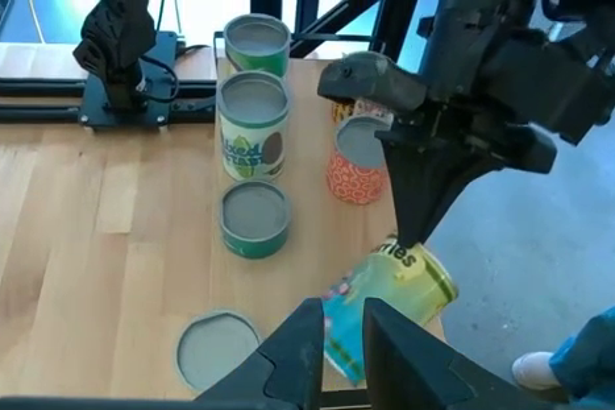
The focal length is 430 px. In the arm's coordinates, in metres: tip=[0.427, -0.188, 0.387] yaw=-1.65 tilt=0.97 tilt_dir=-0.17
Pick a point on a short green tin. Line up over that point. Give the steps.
Short green tin: at (253, 203)
Going straight down, the gripper lands: below the picture
Error right in the picture ≈ -0.027 m
Error up in the picture ≈ 0.199 m
Picture right, in the arm's axes = (cos(yaw), sin(yaw)) = (cos(-1.65), sin(-1.65)) = (-0.079, -0.997)
Picture up, in the arm's axes = (-sin(yaw), cos(yaw)) = (0.997, -0.079)
Move = error right * picture right + error up * picture up = -0.027 * (-0.079, -0.997) + 0.199 * (0.997, -0.079) = (0.201, 0.011) m
Target = tip + move = (0.427, -0.188) + (0.201, 0.011) = (0.628, -0.177) m
Distance to move = sqrt(0.201^2 + 0.011^2) = 0.201 m
Already lined up (within 0.02 m)? 0.201 >= 0.02, so no
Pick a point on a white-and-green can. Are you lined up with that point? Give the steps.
White-and-green can: at (253, 98)
Going straight down, the gripper lands: below the picture
Error right in the picture ≈ -0.033 m
Error up in the picture ≈ 0.269 m
Picture right, in the arm's axes = (cos(yaw), sin(yaw)) = (cos(-1.65), sin(-1.65)) = (-0.079, -0.997)
Picture up, in the arm's axes = (-sin(yaw), cos(yaw)) = (0.997, -0.079)
Move = error right * picture right + error up * picture up = -0.033 * (-0.079, -0.997) + 0.269 * (0.997, -0.079) = (0.271, 0.012) m
Target = tip + move = (0.427, -0.188) + (0.271, 0.012) = (0.698, -0.176) m
Distance to move = sqrt(0.271^2 + 0.012^2) = 0.271 m
Lined up (within 0.02 m)? 0.271 >= 0.02, so no
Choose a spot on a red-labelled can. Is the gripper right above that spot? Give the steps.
Red-labelled can: at (356, 172)
Going straight down, the gripper lands: below the picture
Error right in the picture ≈ 0.063 m
Error up in the picture ≈ 0.227 m
Picture right, in the arm's axes = (cos(yaw), sin(yaw)) = (cos(-1.65), sin(-1.65)) = (-0.079, -0.997)
Picture up, in the arm's axes = (-sin(yaw), cos(yaw)) = (0.997, -0.079)
Move = error right * picture right + error up * picture up = 0.063 * (-0.079, -0.997) + 0.227 * (0.997, -0.079) = (0.221, -0.081) m
Target = tip + move = (0.427, -0.188) + (0.221, -0.081) = (0.648, -0.269) m
Distance to move = sqrt(0.221^2 + (-0.081)^2) = 0.235 m
Lined up (within 0.02 m)? 0.235 >= 0.02, so no
